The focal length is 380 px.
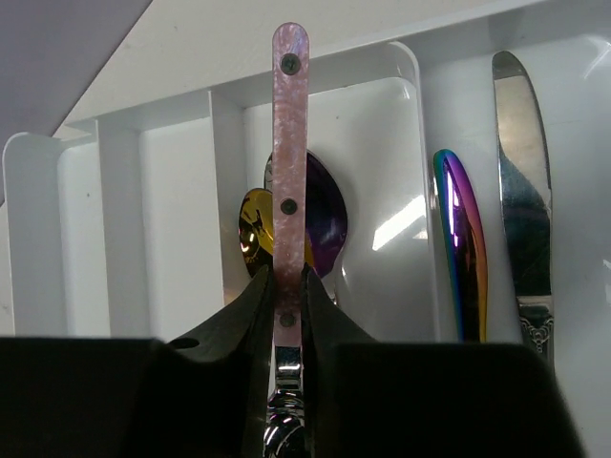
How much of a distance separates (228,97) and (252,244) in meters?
0.08

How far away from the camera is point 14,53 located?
22.0 centimetres

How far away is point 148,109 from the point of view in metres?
0.21

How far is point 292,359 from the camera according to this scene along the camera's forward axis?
0.14 m

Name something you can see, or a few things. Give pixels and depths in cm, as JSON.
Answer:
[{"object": "pink-handled utensil", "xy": [290, 143], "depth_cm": 12.7}, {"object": "tray", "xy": [224, 135], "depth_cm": 20.2}]

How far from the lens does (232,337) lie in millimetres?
80

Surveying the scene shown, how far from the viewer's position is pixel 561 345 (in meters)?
0.16

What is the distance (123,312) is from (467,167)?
210 mm

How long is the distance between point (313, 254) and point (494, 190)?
9.0 cm

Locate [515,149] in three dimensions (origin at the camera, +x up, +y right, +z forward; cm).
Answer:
(3.9, 9.5, 16.8)

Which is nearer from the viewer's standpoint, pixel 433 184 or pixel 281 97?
pixel 281 97

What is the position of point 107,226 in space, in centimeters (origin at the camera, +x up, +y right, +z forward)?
(0.5, -11.7, 22.0)

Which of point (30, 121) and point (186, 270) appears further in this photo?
point (30, 121)

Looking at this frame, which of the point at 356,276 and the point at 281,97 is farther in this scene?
the point at 356,276

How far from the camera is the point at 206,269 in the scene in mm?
227

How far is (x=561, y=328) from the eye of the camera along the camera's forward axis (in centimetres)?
16.4

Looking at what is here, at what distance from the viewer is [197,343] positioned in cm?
7.5

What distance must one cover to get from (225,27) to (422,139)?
145 millimetres
